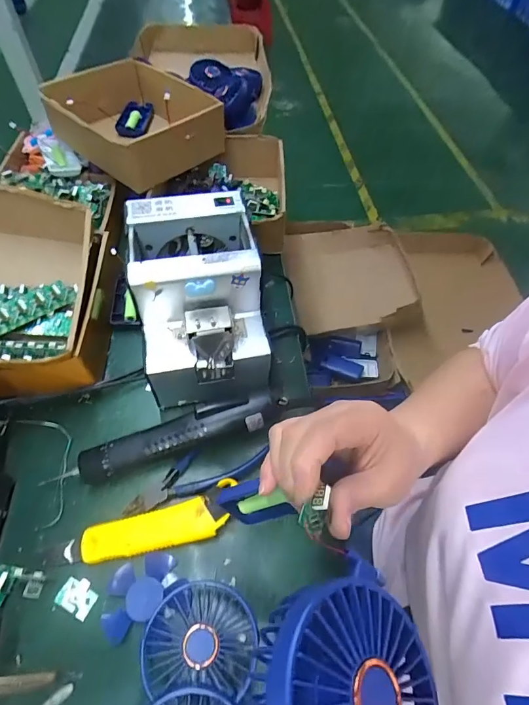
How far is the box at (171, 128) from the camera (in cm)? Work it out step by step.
Edges: (50, 125), (224, 125)
Actual size ≈ 26.0 cm
Apparent size = 224 - 50 = 174 px
Focal length ≈ 390 px
Depth = focal length · actual size / apparent size = 390 · 26.0 / 174 = 58.3 cm
